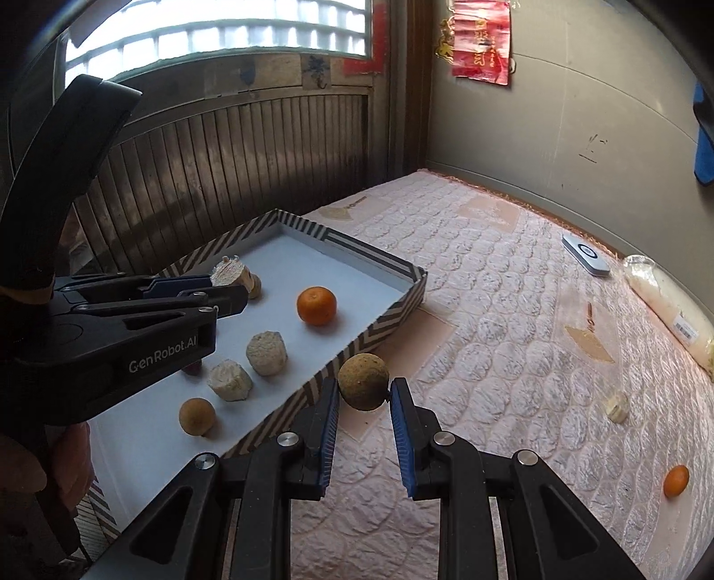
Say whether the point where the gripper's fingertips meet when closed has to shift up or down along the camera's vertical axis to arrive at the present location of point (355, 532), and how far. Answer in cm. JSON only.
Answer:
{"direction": "down", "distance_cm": 9.1}

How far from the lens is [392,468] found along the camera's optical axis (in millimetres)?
156

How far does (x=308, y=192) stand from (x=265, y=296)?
0.36 m

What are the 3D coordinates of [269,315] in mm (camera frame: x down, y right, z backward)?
(-2, -83, -247)

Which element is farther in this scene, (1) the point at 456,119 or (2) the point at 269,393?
(1) the point at 456,119

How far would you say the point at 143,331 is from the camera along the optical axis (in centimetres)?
6.6

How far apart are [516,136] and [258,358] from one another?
77.7 cm

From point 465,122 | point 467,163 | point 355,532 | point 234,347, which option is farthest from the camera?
point 467,163

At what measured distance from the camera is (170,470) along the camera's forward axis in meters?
0.14

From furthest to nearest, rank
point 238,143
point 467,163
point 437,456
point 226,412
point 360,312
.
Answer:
point 467,163, point 238,143, point 360,312, point 226,412, point 437,456

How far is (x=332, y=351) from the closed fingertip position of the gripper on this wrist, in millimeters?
94

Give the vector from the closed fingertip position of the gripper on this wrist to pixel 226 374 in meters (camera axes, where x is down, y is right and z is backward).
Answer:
(0.005, -0.098, -0.052)

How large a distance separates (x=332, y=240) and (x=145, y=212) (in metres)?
0.29

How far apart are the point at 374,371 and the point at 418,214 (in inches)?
14.00

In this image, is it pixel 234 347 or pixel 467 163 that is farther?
pixel 467 163

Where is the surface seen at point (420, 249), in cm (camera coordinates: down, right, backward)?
(-8.5, 7.7, -33.3)

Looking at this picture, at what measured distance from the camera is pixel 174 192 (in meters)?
0.31

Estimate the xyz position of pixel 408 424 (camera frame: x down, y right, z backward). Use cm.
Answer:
(3.4, 1.6, -8.3)

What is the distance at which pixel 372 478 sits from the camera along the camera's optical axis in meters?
0.15

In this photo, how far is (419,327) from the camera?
0.24 m

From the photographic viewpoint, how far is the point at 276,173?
0.45m

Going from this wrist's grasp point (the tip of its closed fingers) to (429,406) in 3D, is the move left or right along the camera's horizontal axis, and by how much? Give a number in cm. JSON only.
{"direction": "right", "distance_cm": 4.9}

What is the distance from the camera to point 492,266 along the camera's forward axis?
309 mm

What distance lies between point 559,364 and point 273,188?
51.7 centimetres

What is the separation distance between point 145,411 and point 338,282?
0.23 metres

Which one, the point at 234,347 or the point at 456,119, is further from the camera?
the point at 456,119

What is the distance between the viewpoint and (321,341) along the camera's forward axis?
227mm
